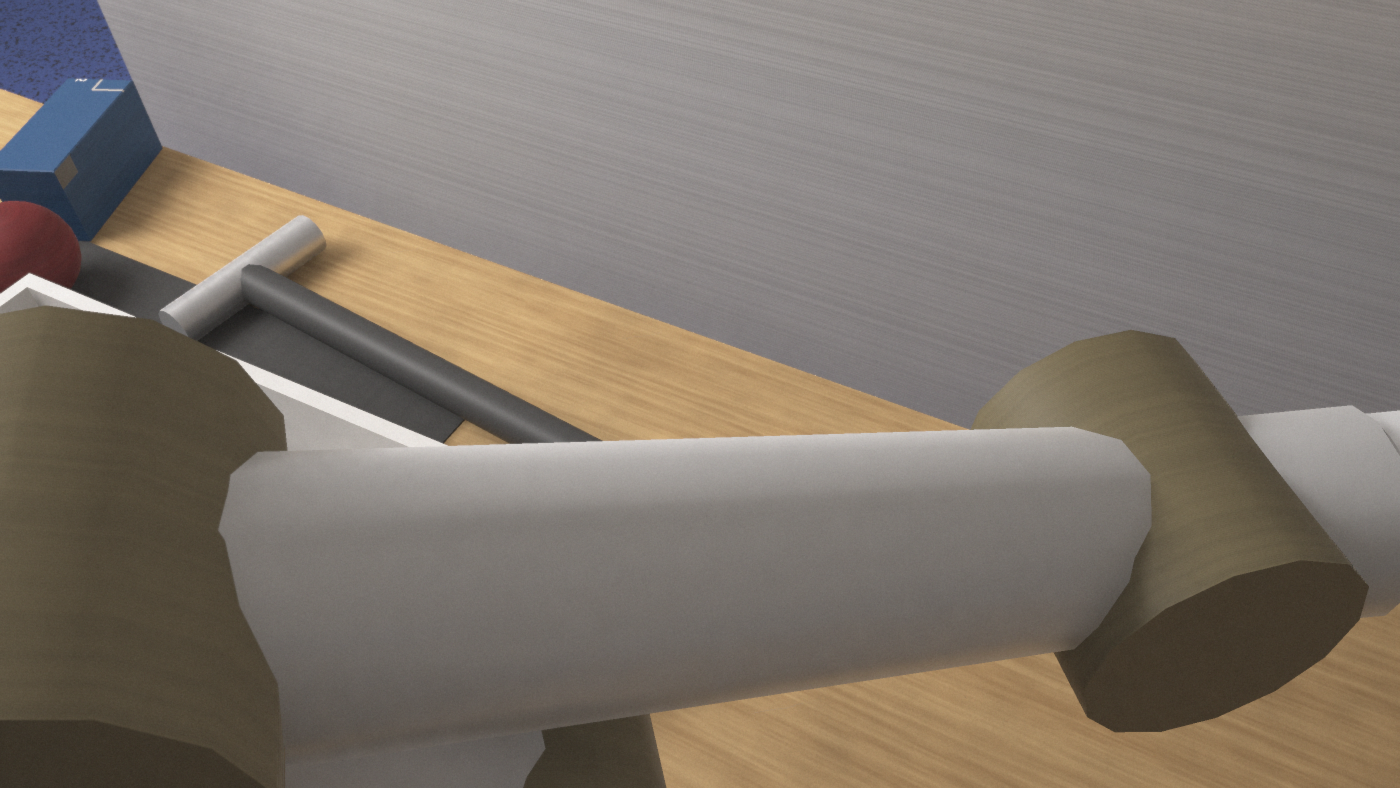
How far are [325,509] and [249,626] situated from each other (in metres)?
0.028

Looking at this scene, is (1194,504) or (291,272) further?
(291,272)

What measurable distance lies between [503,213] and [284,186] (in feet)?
1.128

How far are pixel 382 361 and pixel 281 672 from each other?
0.457 metres

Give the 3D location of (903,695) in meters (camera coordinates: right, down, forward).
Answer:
(0.093, 0.137, 0.533)

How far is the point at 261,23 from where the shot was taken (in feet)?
3.956

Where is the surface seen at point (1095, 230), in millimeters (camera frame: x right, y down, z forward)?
(294, -122, 870)

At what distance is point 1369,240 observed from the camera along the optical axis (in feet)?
2.528

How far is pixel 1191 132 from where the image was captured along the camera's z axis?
0.783 metres

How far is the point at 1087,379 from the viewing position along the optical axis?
0.383 meters

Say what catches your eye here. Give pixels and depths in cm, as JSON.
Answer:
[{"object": "box", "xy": [81, 153], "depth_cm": 77.9}]

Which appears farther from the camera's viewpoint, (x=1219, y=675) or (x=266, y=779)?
(x=1219, y=675)

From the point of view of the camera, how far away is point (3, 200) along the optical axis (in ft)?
2.551

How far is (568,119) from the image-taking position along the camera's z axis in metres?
1.073

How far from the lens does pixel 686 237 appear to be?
1097 mm

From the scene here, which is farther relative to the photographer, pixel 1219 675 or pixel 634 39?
pixel 634 39

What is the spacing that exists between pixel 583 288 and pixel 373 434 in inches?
26.83

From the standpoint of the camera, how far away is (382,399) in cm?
67.8
